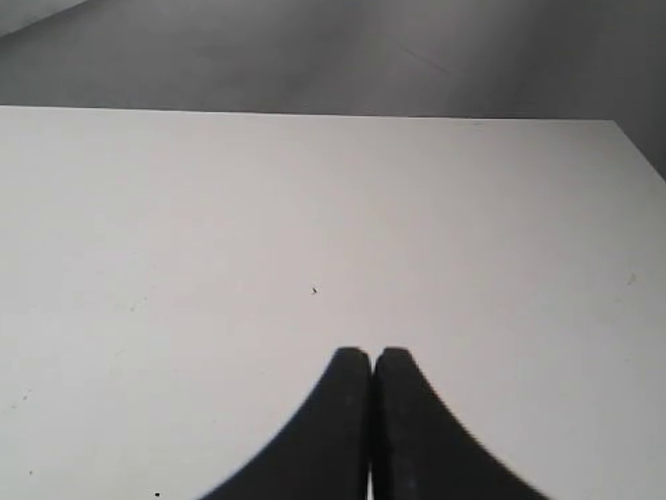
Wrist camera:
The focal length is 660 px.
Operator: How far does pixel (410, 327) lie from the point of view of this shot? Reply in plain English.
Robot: I'd estimate 407mm.
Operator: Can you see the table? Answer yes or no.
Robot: Yes.
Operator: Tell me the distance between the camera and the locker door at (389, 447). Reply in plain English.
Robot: I don't see the locker door anywhere in the frame.
